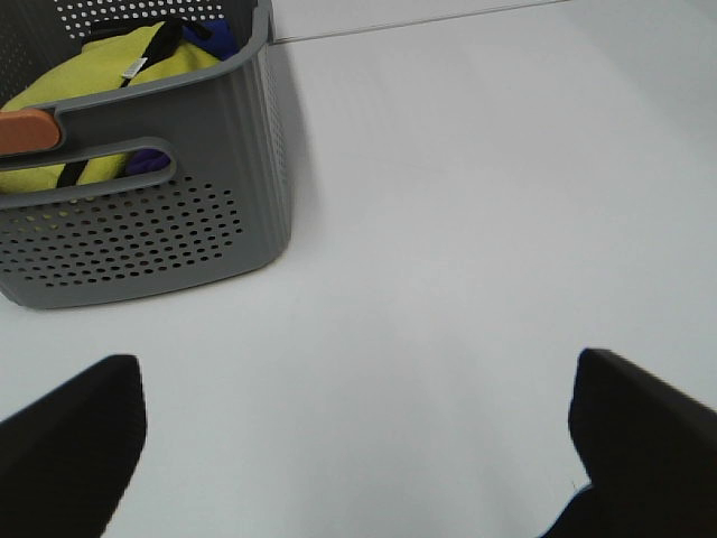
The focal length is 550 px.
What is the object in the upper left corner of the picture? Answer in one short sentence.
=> It is a grey plastic basket with holes in its sides.
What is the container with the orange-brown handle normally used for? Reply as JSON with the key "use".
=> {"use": "storing and carrying things"}
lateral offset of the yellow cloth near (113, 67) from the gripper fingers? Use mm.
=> left: 197 millimetres
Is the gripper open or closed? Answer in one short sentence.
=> The gripper is open.
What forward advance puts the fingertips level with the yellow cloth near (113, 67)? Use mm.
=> 389 millimetres
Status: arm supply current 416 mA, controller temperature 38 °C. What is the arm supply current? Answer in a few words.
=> 416 mA
